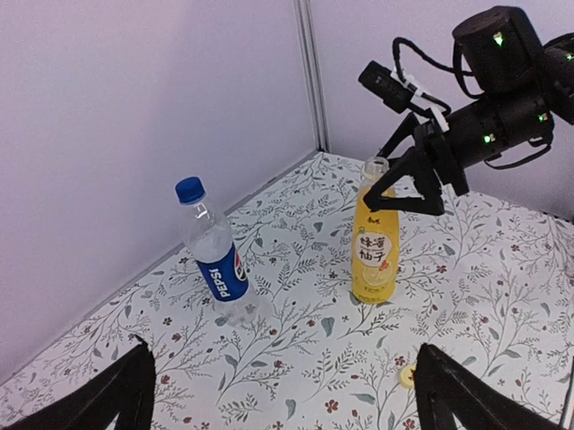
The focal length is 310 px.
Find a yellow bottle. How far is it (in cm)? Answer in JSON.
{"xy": [375, 228], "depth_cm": 34.7}
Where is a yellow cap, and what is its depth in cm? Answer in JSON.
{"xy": [407, 374], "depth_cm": 31.9}
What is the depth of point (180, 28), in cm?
49.1
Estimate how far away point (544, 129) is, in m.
0.201
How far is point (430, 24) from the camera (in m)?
0.517
